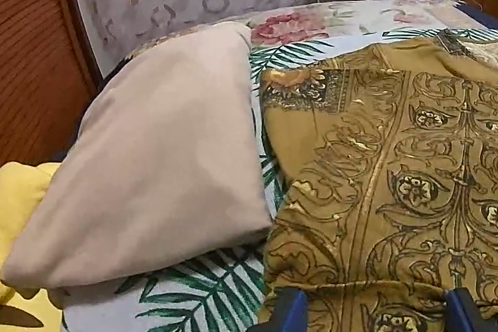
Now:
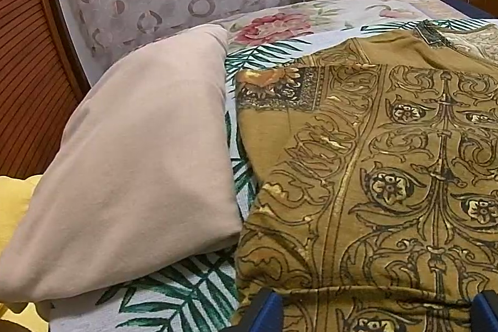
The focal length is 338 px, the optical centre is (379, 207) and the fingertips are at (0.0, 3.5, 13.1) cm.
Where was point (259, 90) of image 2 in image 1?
[284, 89]
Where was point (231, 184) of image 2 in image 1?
[261, 180]
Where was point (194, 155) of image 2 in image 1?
[224, 150]
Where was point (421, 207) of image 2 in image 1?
[444, 210]
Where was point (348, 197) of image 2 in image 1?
[375, 197]
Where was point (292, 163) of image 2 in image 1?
[322, 162]
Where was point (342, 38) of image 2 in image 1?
[364, 42]
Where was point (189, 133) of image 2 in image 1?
[220, 129]
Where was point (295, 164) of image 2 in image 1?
[324, 163]
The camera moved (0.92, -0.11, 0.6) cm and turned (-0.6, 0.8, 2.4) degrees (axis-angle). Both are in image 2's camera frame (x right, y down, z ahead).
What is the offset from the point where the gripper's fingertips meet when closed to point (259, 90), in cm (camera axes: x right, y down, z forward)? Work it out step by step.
Same point in image 1: (284, 89)
Lens distortion: too large to triangulate
Depth: about 20.3 cm
Right of the camera: about -7.9 cm
Down from the camera: about -7.7 cm
From the fingertips = (right, down, depth) - fingertips = (-7.9, -7.7, 20.3) - (0.0, 3.5, 13.1) = (-7.9, -11.2, 7.2) cm
Between the fingers? no
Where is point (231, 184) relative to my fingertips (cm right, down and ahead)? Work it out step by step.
Same point in image 1: (261, 180)
Lens distortion: too large to triangulate
Depth: about 14.1 cm
Right of the camera: about -6.6 cm
Down from the camera: about -1.0 cm
From the fingertips = (right, down, depth) - fingertips = (-6.6, -1.0, 14.1) - (0.0, 3.5, 13.1) = (-6.6, -4.5, 1.0) cm
Between the fingers? no
